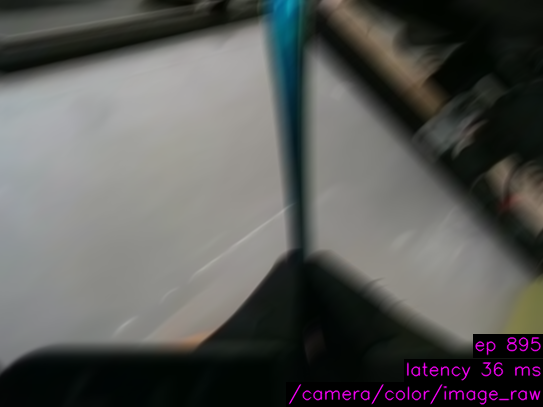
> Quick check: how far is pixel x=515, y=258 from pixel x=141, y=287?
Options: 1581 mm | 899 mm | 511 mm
511 mm
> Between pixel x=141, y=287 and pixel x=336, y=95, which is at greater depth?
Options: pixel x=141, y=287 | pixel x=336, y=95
pixel x=336, y=95
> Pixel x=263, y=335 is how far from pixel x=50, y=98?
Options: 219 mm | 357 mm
357 mm
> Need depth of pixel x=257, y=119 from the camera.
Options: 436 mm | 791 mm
436 mm
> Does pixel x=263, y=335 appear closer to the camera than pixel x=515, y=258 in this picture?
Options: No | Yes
Yes
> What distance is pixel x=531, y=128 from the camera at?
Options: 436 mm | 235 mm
436 mm
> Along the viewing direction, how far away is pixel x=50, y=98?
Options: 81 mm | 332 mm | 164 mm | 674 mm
332 mm
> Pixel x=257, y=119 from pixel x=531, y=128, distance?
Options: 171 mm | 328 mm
328 mm
